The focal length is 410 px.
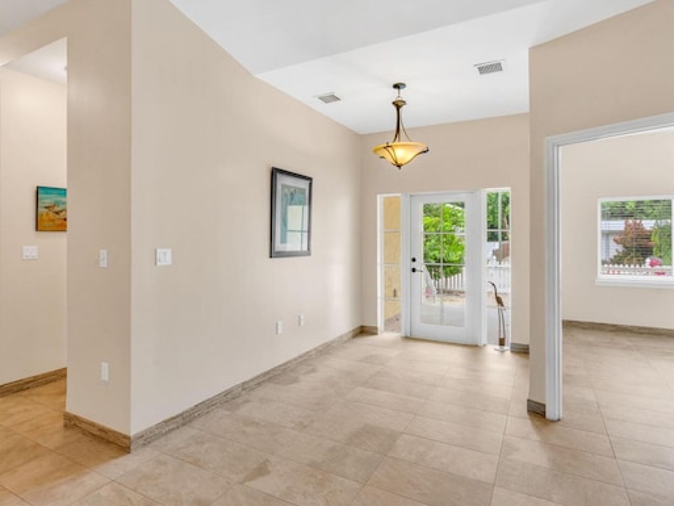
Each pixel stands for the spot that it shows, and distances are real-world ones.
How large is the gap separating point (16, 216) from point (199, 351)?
2092mm

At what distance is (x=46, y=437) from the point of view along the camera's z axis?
2.73m

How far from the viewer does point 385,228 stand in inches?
235

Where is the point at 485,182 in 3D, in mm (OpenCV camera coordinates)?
(1861, -893, 5166)

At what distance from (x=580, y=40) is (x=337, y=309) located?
3694 mm

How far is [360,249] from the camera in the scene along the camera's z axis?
5.93 metres

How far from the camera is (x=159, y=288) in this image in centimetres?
276

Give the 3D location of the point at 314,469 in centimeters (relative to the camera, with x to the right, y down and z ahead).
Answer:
(-13, 128, 240)

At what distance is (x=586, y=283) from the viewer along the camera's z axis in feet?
20.6

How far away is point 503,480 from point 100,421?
2.57 meters

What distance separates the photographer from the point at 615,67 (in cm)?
279

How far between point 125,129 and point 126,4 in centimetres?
79

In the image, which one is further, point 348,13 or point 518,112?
point 518,112

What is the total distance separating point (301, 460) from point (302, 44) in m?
3.03

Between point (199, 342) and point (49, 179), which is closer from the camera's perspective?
point (199, 342)

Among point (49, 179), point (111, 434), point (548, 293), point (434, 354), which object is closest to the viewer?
point (111, 434)

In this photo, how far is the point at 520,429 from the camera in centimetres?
296

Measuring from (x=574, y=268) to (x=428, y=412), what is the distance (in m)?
4.41

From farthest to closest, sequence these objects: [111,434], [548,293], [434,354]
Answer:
[434,354]
[548,293]
[111,434]

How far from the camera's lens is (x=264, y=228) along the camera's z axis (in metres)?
3.90

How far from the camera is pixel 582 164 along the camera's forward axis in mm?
6259

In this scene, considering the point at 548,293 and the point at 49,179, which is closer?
the point at 548,293

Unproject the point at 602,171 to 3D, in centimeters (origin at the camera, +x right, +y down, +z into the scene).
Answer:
(393, -121, 615)
